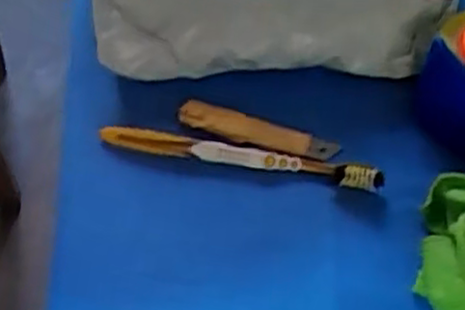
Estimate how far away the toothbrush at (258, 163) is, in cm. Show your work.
Edge pixels: (99, 133), (384, 181)
Actual size parallel to the image plane ≈ 18.9 cm
Size in pixels = √((384 - 99)² + (181 - 133)²) = 289 px
Focal length ≈ 700 px
Distance = focal length × actual size / size in pixels = 700 × 18.9 / 289 = 45.8 cm
